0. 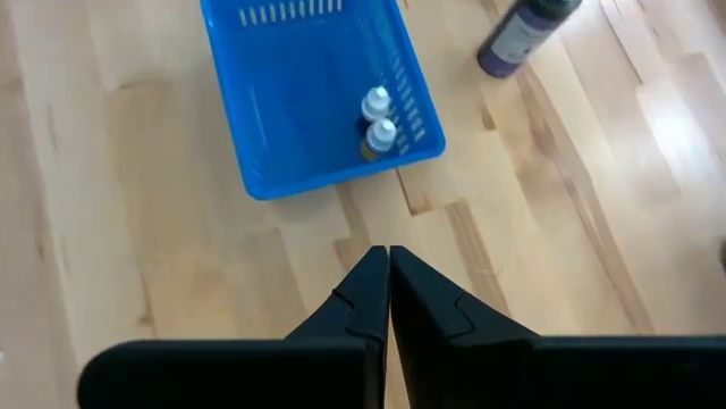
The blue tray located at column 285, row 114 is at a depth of 10.2 inches.
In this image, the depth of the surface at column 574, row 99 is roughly 11.6 inches.
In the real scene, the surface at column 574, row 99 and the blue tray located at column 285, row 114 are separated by 9.1 inches, point to point.
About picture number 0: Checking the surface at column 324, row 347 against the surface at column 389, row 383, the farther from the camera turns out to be the surface at column 389, row 383.
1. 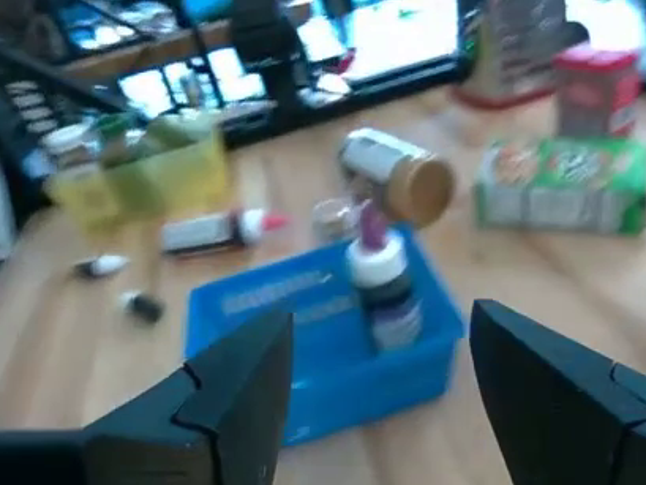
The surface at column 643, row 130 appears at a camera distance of 19.0 inches.
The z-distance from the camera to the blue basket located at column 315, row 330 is 14.3 inches.
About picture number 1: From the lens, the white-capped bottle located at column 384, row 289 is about 10.2 inches away.
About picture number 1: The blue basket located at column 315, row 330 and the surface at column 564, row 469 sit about 11.7 inches from each other.
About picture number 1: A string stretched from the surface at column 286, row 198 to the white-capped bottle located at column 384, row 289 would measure 11.9 inches.
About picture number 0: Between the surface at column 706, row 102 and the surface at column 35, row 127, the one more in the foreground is the surface at column 35, row 127.
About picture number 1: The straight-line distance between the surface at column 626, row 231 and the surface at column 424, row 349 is 8.4 inches.
